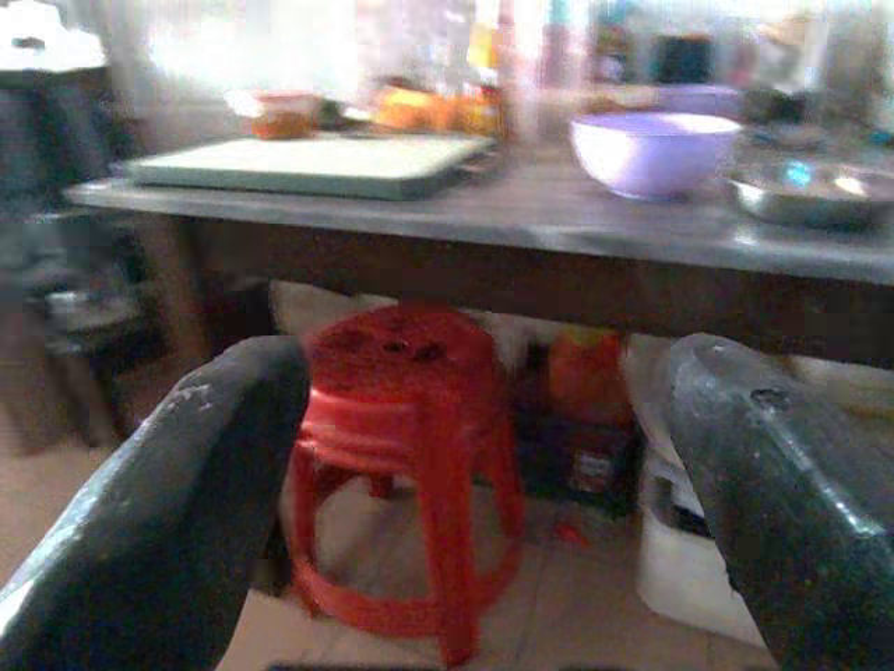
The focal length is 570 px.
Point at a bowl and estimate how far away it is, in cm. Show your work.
Location: (647, 154)
Edge pixels: (577, 155), (727, 155)
Apparent span = 727 − 577 = 150 px
Real span ≈ 12.8 cm
Depth = focal length × real span / apparent span = 570 × 12.8 / 150 = 48.6 cm
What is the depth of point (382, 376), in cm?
69.8
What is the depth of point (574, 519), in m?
1.064
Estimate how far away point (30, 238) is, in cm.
95.8
